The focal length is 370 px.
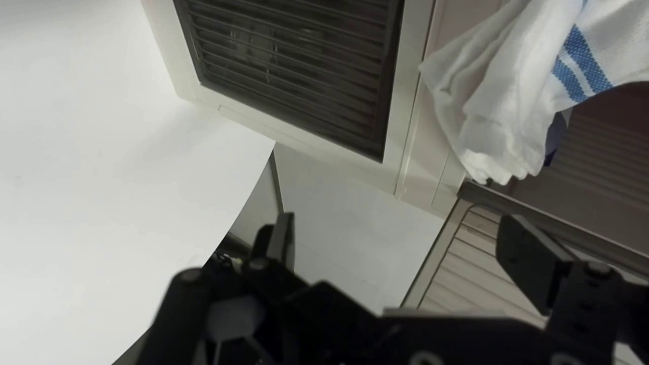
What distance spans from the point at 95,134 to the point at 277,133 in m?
0.175

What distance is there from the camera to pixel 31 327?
0.384m

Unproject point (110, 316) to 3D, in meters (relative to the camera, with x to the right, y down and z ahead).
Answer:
(-0.273, 0.170, 0.474)

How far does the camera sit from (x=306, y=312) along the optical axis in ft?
0.290

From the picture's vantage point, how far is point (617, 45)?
0.634ft

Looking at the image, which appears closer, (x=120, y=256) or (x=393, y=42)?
(x=393, y=42)

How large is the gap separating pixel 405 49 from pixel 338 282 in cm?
128.3

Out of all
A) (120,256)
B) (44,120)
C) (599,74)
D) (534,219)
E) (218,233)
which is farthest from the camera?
(218,233)

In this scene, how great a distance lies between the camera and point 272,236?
0.135 m

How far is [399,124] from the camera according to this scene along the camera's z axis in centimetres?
25.8

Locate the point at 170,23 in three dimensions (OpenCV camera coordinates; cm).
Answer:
(-14.1, -14.6, 34.0)

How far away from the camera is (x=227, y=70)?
343mm

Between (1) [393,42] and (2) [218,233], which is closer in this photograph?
(1) [393,42]

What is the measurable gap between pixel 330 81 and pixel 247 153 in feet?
1.114

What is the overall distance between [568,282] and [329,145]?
0.762ft

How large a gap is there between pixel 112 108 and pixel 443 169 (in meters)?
0.313

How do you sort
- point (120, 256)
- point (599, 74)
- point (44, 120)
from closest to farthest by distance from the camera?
1. point (599, 74)
2. point (44, 120)
3. point (120, 256)

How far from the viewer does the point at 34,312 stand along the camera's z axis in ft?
1.246

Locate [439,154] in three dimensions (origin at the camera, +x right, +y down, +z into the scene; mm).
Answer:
(79, -19, 256)

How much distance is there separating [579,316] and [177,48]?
0.375 meters

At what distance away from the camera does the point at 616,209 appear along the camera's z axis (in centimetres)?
31.1

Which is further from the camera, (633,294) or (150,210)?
(150,210)

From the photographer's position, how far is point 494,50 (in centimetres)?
16.1
